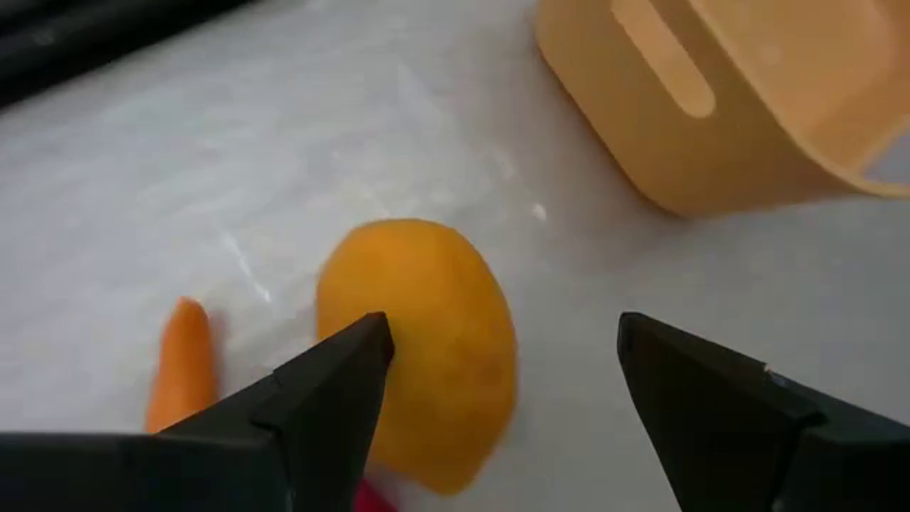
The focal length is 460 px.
If the camera were centred on the yellow-orange fruit @ <417, 342> and should pan to centre the slim orange pepper @ <181, 361>, which pan direction would be an error, left or right?
Answer:
Right
If the yellow-orange fruit @ <417, 342> and the slim orange pepper @ <181, 361> were packed into a tray keeping their left-to-right order from the photo, which end would the yellow-orange fruit @ <417, 342> go in, left or right?
Answer:
Right
